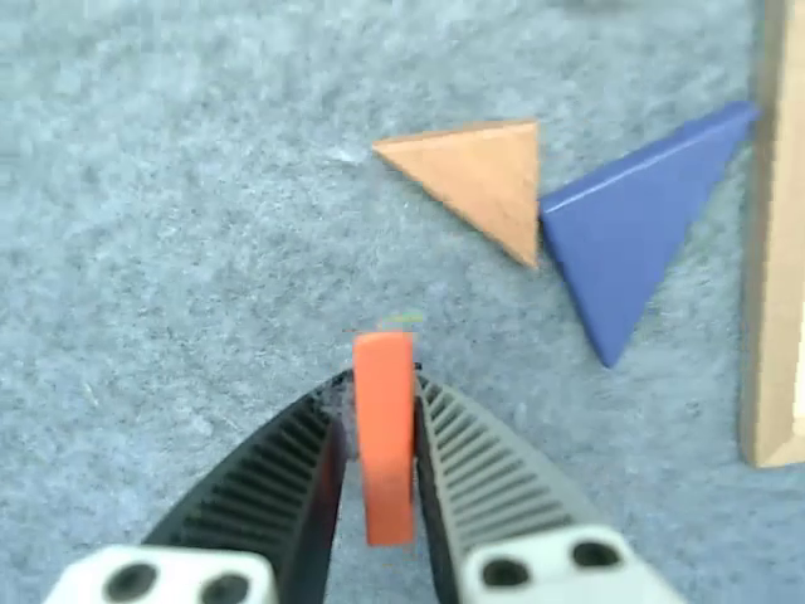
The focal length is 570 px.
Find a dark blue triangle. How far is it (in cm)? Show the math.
Location: (616, 225)
Edges: (581, 179), (685, 238)
Size in pixels = √((685 - 581)² + (238 - 179)²) = 120 px
Real size ≈ 2.6 cm
Distance from the camera = focal length · real size / size in pixels = 570 · 2.6 / 120 = 12.3 cm
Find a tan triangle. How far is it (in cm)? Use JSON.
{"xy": [479, 169], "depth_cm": 11.9}
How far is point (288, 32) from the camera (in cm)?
11.5
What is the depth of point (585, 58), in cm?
11.7
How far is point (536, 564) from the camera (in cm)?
7.2
